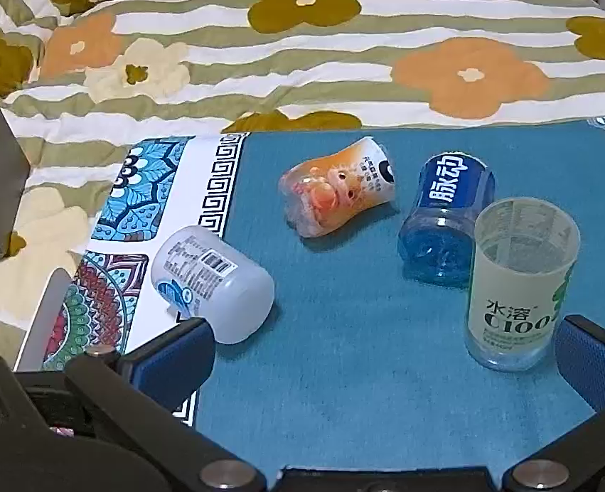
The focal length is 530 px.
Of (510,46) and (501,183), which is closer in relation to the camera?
(501,183)

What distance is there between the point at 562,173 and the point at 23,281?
70.9cm

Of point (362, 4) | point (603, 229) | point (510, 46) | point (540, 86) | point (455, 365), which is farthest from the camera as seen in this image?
point (362, 4)

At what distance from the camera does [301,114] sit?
0.89 meters

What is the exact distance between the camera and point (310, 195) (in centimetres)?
40.0

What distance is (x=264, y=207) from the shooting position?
0.47 metres

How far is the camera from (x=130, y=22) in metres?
1.18

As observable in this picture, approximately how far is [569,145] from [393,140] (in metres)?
0.18

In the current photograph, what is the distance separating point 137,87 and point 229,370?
2.703 feet

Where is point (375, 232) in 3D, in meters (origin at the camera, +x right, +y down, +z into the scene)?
(0.060, -0.011, 0.436)

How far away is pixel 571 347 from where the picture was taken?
4.84 inches

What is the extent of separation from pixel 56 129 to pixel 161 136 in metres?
0.25

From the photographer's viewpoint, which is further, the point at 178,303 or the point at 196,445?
the point at 178,303

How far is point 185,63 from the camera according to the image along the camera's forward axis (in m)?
1.06

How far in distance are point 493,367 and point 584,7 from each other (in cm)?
116.6

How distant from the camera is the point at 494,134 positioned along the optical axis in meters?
0.51

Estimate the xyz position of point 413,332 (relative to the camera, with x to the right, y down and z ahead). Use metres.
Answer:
(0.078, 0.062, 0.369)

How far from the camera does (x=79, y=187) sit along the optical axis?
2.702ft

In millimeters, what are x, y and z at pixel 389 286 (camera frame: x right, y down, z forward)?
(65, 31, 399)

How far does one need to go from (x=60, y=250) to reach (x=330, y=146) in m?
0.46

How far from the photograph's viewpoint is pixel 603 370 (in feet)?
0.35

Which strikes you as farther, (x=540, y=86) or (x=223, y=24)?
(x=223, y=24)

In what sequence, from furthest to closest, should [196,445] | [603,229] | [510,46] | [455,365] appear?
1. [510,46]
2. [603,229]
3. [455,365]
4. [196,445]
